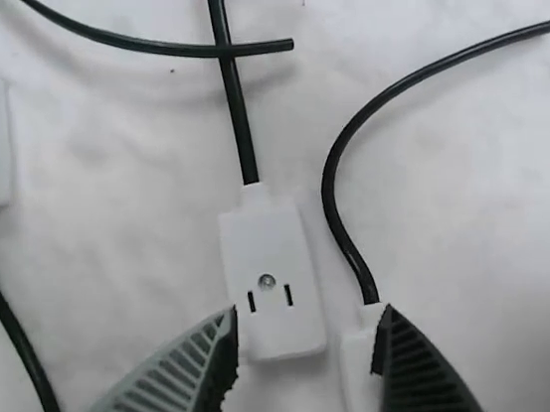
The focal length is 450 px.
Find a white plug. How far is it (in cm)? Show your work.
Position in the image: (274, 292)
Edge pixels: (250, 184), (287, 357)
Span in the image = sqrt((287 - 250)^2 + (357 - 184)^2) = 177 px
Real span ≈ 6.1 cm
Distance = focal length * real span / span in the image = 450 * 6.1 / 177 = 15.5 cm
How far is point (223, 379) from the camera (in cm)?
11.1
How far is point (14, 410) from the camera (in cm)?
18.7
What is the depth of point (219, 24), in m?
0.154
